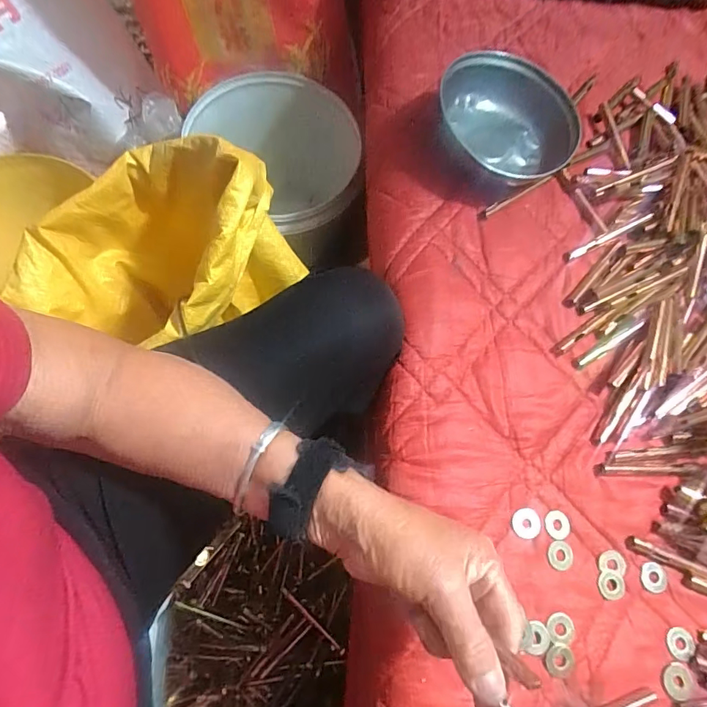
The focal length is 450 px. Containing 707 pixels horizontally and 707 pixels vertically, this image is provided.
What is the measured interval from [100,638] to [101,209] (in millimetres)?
446

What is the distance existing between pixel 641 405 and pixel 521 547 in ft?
0.535

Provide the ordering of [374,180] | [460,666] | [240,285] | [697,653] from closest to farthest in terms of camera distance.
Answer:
[460,666] < [697,653] < [374,180] < [240,285]

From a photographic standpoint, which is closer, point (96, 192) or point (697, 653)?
point (697, 653)

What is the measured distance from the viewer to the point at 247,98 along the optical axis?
2.517 ft

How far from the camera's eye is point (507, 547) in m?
0.353

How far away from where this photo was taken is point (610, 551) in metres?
0.362

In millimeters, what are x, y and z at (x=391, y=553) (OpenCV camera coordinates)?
(21, 111, 252)

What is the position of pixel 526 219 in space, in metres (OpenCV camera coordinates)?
(0.172, -0.133, 0.449)

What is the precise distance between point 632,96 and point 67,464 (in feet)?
2.189

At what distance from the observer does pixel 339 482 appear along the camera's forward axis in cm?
27.3

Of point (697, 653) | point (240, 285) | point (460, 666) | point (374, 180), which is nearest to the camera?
point (460, 666)

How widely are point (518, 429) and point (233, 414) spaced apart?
23.6 centimetres

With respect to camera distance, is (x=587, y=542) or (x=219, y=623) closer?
(x=587, y=542)

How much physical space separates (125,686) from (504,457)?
32.8cm

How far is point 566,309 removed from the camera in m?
0.425

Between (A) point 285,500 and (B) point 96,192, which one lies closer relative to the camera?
(A) point 285,500

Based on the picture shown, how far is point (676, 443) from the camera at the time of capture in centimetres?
39.1

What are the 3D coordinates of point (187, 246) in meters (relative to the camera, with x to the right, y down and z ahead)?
(-0.224, -0.144, 0.609)

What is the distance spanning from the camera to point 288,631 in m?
0.575

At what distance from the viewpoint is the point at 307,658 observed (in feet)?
1.903

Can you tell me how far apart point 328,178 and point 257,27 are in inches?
11.81

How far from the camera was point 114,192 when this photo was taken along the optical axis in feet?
1.750
